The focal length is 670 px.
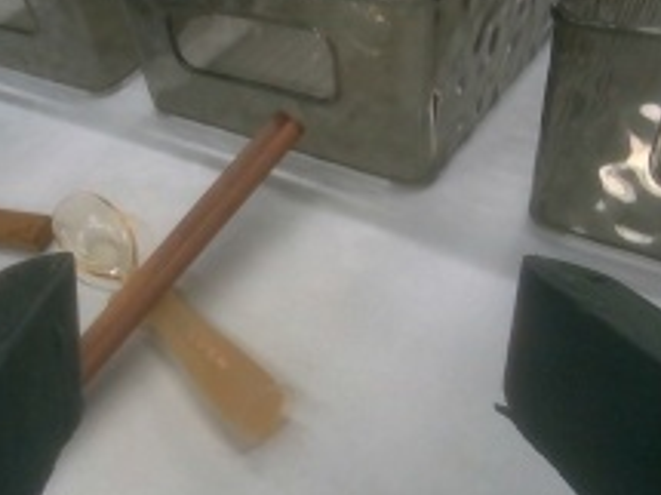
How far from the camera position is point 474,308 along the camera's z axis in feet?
0.72

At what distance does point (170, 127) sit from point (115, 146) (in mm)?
28

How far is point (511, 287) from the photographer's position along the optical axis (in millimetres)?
225

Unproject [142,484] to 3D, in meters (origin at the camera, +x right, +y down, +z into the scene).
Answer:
(-0.053, 0.068, 0.185)

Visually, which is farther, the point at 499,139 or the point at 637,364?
the point at 499,139

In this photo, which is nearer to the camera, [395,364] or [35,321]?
[35,321]

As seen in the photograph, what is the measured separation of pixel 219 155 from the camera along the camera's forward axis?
0.962ft

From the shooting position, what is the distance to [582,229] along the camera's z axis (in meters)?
0.23

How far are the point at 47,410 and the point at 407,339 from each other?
0.490 ft

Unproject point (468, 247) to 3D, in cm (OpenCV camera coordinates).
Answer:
(4.6, 0.0, 23.9)

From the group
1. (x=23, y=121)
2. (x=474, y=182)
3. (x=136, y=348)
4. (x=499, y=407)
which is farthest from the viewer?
(x=23, y=121)

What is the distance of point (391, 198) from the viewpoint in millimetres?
261

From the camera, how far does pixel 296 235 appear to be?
0.824 ft

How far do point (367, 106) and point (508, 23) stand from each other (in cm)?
7.1

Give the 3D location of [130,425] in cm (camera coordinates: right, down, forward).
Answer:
(-6.1, 5.5, 19.8)

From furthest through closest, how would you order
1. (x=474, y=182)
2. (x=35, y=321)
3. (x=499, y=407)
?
(x=474, y=182) → (x=499, y=407) → (x=35, y=321)

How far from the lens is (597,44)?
185 mm

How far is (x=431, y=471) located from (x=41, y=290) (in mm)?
133

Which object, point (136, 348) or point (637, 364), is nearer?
point (637, 364)

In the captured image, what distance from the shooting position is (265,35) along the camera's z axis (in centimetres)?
27.1

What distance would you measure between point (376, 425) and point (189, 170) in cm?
14.7

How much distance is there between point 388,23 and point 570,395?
0.512 ft

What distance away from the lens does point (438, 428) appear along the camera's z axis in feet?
0.63
